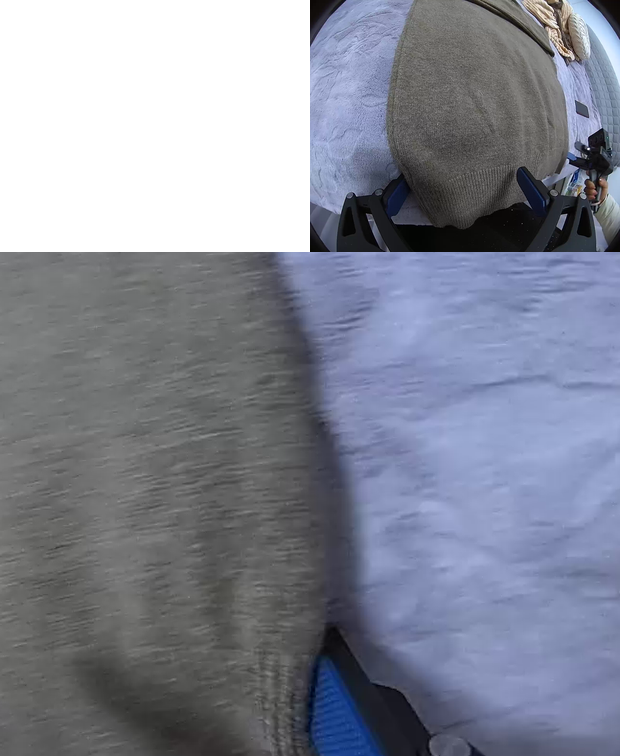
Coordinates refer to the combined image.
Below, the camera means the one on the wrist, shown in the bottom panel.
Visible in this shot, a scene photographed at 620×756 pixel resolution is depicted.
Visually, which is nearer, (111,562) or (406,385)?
(406,385)

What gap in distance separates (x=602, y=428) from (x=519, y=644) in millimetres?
39

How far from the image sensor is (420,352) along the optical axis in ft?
0.303

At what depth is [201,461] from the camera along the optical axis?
0.108 metres

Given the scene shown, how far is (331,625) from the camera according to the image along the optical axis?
112mm

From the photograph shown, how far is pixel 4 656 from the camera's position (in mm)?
143

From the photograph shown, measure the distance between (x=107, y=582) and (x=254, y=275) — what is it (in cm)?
7.1

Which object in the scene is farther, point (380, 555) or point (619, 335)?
point (380, 555)

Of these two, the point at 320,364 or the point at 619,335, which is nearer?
the point at 619,335

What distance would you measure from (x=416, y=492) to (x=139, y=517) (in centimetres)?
5.5

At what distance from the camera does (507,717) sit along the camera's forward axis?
10.1cm

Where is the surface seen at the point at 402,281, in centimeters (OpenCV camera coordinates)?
(1.7, -3.5, 9.1)

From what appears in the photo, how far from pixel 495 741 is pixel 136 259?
0.119 m

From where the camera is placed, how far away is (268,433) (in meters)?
0.103

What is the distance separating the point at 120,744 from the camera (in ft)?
0.429

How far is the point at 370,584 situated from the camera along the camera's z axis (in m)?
0.107

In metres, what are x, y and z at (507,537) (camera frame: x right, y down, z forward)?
(0.033, 0.006, 0.093)
